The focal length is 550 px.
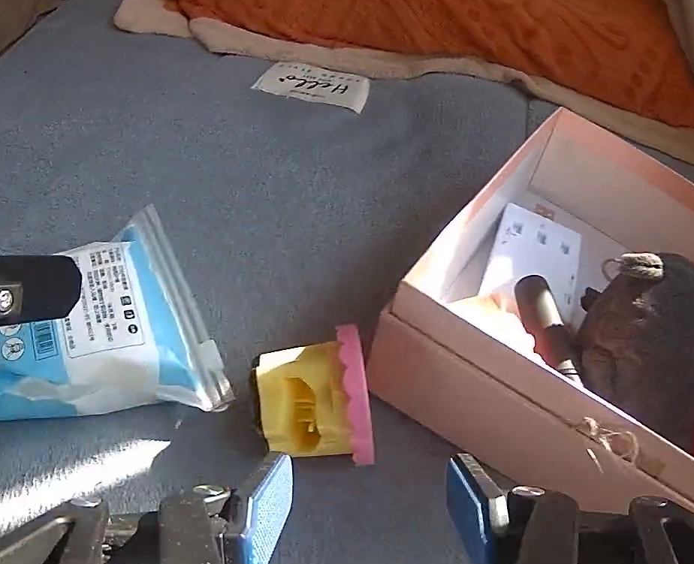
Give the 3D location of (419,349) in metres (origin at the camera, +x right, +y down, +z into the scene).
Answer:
(0.026, 0.024, 0.198)

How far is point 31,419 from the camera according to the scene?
0.20 meters

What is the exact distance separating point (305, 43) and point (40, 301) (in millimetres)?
410

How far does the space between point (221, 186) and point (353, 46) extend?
0.24 meters

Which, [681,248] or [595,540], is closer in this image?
[595,540]

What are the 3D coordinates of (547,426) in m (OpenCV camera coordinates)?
(0.069, 0.049, 0.179)

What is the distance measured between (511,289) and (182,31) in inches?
15.58

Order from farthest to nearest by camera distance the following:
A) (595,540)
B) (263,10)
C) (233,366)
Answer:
1. (263,10)
2. (233,366)
3. (595,540)

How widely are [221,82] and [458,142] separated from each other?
0.618 feet

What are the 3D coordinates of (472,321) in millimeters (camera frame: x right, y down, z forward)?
(41, 13, 180)

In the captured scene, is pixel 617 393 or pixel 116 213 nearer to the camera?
pixel 617 393

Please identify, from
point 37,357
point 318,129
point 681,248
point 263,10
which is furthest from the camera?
point 263,10

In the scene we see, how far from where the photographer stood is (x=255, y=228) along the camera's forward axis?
0.984 ft

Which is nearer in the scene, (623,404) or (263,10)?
(623,404)

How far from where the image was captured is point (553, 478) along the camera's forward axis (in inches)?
7.63

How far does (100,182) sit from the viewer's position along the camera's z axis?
30.8 centimetres

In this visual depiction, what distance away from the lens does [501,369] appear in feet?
0.59

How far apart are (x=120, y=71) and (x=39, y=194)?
166 millimetres

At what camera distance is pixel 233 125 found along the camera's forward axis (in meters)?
0.37

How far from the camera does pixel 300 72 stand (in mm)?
439

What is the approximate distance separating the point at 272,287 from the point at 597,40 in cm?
38.8

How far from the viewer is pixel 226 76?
42.0 centimetres

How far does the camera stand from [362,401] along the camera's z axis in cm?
18.6
